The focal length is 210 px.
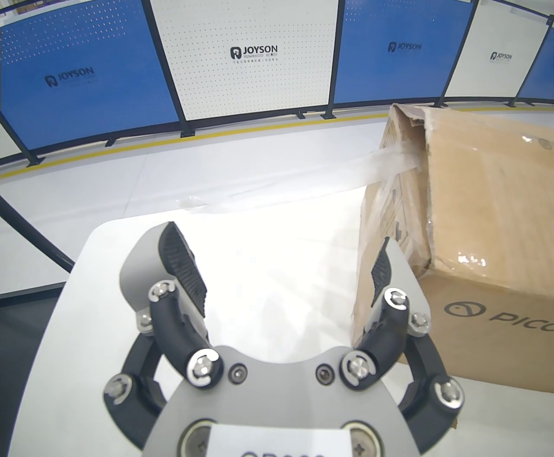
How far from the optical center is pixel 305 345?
0.22 meters

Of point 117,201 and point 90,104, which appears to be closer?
point 117,201

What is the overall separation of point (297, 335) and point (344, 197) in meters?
0.24

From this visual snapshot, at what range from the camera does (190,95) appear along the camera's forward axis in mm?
1813

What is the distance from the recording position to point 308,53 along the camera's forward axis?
1803 mm

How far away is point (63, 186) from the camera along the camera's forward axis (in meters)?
1.50

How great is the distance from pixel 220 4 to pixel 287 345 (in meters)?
2.23

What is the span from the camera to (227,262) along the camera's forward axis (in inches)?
11.35

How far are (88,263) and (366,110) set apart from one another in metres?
2.84

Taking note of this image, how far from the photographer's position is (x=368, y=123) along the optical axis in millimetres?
2138

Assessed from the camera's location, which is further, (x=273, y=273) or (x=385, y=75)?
(x=385, y=75)

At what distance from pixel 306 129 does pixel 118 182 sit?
1.71 meters

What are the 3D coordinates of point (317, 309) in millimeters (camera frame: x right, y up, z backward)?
(41, -94, -241)

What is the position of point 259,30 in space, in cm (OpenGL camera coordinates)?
(-19.3, 162.4, -159.9)

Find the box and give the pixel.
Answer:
(476, 194)

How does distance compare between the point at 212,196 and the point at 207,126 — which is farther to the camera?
the point at 207,126

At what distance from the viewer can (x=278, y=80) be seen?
75.29 inches

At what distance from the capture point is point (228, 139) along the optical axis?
1.94 metres
